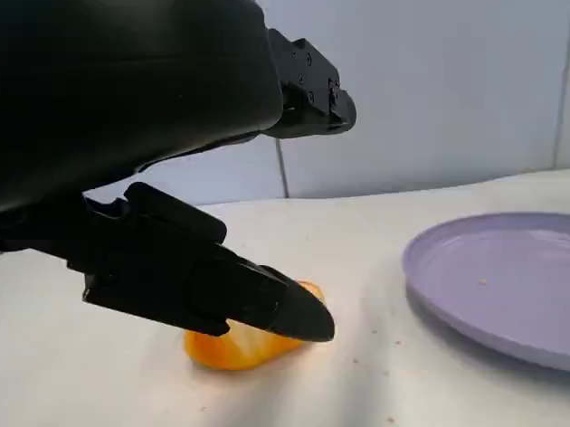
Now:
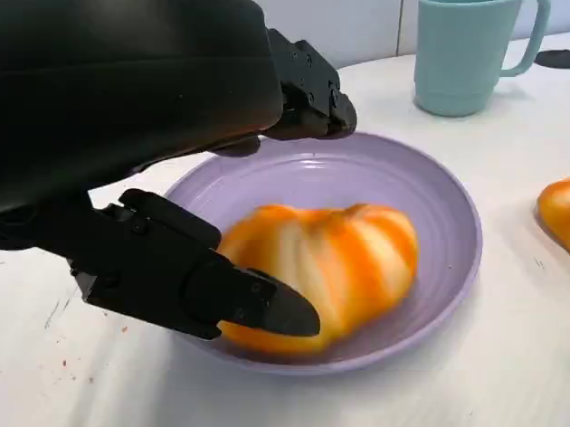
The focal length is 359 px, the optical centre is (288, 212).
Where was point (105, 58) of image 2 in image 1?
on the gripper
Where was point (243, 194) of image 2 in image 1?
[466, 263]
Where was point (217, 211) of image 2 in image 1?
[448, 273]
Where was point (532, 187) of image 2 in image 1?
out of view
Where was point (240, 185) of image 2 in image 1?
[459, 257]
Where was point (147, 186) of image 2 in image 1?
[366, 257]
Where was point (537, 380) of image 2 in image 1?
out of view
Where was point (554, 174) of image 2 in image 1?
out of view
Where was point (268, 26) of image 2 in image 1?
[438, 149]
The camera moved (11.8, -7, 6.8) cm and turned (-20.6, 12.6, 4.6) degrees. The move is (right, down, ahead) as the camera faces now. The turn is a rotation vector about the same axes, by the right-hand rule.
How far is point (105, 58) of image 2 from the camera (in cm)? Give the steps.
Match in image 1: it moves with the camera, so can't triangulate
Estimated depth ~ 5.7 cm
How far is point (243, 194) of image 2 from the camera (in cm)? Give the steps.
Match in image 1: (466, 263)
Lens distortion: small
Without the rotation = (466, 263) rotated by (20.6, -12.6, -4.6) degrees = (376, 122)
Shift in x = 376 - 243 = 133 px
Pixels from centre = 376 - 288 = 88 px
Depth = (focal length * move right - pixels from centre * move ahead) / shift = (359 * 11.8 - 88 * 6.8) / 133 = (4236.2 - 598.4) / 133 = 3637.8 / 133 = 27.4 cm
